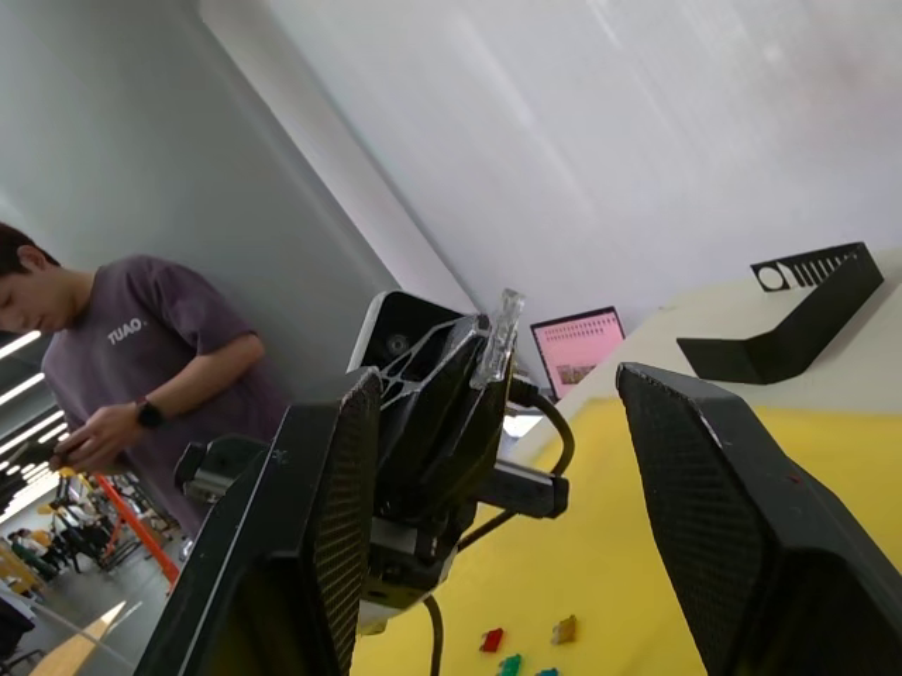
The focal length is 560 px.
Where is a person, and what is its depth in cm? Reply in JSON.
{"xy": [134, 380], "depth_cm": 114.3}
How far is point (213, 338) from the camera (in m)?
1.144
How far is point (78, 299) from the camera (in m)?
1.139
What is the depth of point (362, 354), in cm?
19.7
